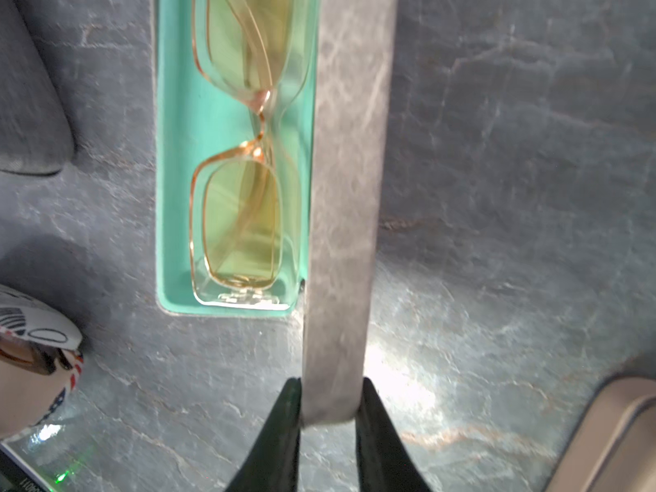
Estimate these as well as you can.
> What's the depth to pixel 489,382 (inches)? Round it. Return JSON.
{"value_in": 5}
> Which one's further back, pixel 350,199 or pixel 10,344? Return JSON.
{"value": "pixel 10,344"}
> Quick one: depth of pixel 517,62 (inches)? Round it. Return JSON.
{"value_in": 4}
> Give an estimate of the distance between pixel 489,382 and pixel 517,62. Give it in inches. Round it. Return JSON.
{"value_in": 5}
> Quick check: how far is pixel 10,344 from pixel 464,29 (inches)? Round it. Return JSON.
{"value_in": 12}
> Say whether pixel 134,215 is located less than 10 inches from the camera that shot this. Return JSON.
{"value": true}
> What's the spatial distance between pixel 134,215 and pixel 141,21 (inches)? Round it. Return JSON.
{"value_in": 4}
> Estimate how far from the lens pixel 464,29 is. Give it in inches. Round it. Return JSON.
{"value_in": 4}
